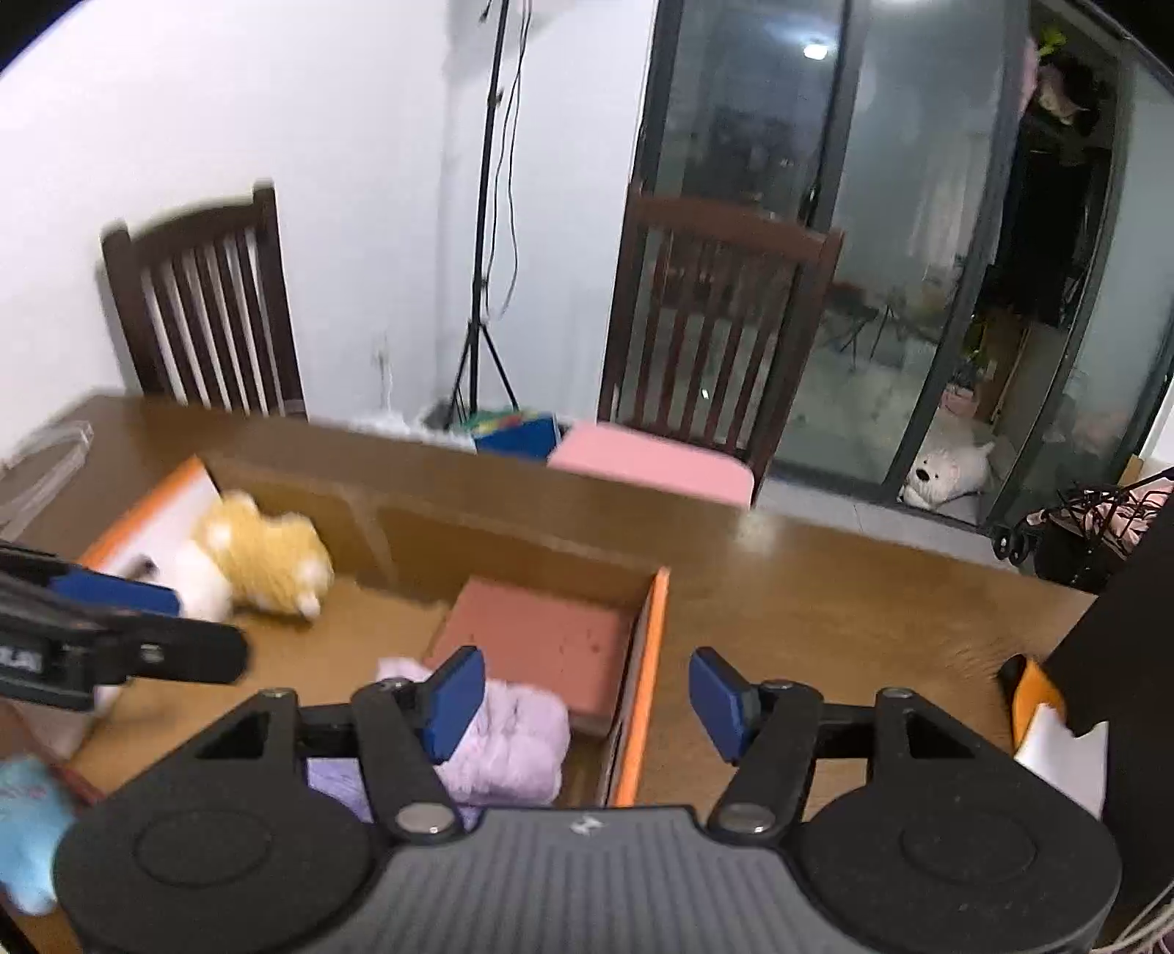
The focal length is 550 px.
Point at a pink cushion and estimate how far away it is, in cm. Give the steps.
Position in the image: (654, 463)
Opposite edges: (563, 442), (754, 483)
Apparent size = sqrt((754 - 563)^2 + (483 - 442)^2) = 195 px
Actual size ≈ 37.1 cm
Depth = focal length * actual size / apparent size = 550 * 37.1 / 195 = 104.6 cm
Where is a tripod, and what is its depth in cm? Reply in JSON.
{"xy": [480, 220], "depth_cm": 132.4}
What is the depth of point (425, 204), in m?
1.407
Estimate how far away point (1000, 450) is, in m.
1.999
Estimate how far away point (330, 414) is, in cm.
127.7
